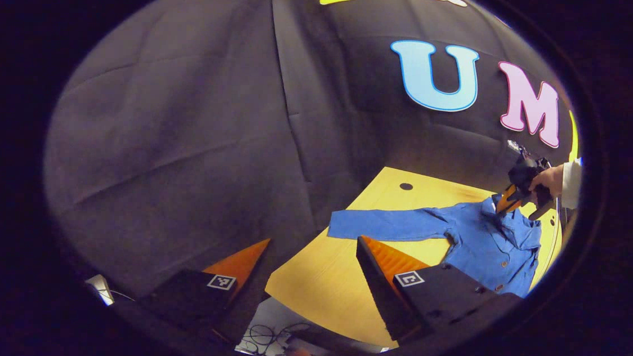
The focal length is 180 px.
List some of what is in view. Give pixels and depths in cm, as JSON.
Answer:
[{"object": "worktop", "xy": [323, 283], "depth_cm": 34.6}]

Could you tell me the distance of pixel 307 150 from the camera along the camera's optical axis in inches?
29.87

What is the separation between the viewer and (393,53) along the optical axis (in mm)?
455

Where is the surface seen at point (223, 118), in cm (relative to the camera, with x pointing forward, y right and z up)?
(50.2, -30.1, 22.2)

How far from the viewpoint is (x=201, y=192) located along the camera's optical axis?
19.52 inches

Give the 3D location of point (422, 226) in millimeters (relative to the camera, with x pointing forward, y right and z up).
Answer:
(447, 311, -163)

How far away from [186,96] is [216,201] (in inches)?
16.09

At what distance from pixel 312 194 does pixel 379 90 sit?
600 millimetres

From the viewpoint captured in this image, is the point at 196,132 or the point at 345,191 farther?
the point at 345,191

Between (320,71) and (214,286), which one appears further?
(320,71)

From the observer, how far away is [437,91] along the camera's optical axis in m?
0.447

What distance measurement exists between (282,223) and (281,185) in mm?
202

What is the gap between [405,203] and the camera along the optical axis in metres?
0.594

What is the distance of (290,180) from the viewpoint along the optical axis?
0.748m

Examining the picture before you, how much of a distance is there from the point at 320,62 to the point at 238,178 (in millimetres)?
625

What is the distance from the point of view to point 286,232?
0.795 metres

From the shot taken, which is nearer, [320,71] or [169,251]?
[169,251]

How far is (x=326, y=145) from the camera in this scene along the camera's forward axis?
2.595 feet
